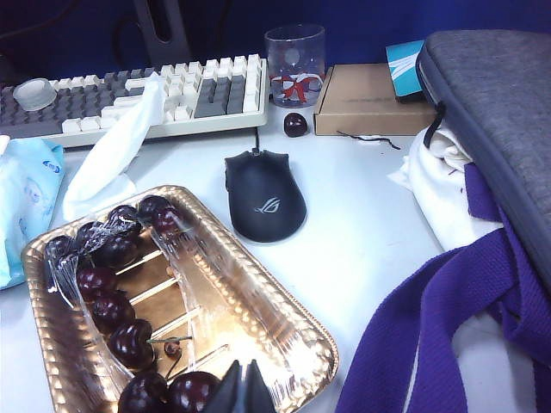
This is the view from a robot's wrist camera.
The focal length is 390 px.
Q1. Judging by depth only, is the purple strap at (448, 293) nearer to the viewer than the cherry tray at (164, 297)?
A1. yep

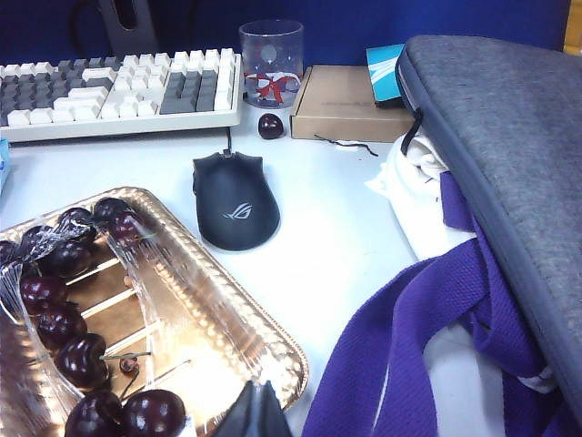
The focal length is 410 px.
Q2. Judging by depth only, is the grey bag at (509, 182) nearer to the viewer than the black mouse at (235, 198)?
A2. yep

